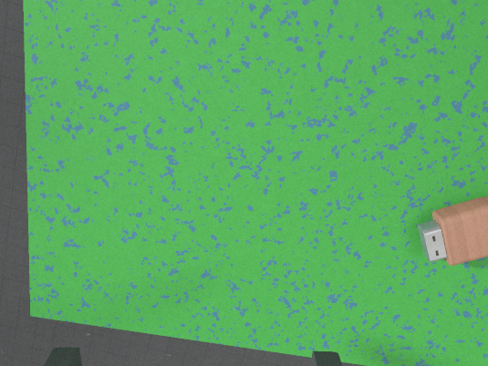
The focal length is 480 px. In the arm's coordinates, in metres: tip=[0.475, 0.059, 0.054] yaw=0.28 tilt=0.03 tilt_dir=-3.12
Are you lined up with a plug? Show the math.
Plug: pixel (467, 231)
Going straight down, the gripper lands at: (211, 250)
Error right in the image ≈ 0.094 m
Error up in the image ≈ 0.017 m
Image right, in the arm's axes = (cos(yaw), sin(yaw)) = (cos(0.28), sin(0.28)) = (0.961, 0.276)
Image up, in the arm's axes = (-sin(yaw), cos(yaw)) = (-0.276, 0.961)
Move = error right * image right + error up * image up = 0.094 * (0.961, 0.276) + 0.017 * (-0.276, 0.961) = (0.086, 0.042) m
Target = tip + move = (0.475, 0.059) + (0.086, 0.042) = (0.561, 0.101) m
Distance to move = sqrt(0.086^2 + 0.042^2) = 0.096 m
Lined up (within 0.02 m)? 0.096 >= 0.02, so no
